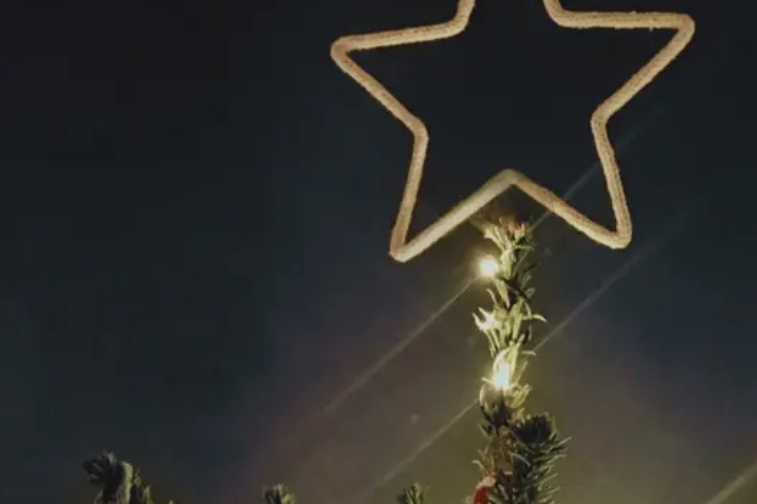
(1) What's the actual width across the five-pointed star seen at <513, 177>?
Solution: 7.8 in
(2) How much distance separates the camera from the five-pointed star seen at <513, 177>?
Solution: 39.9 in
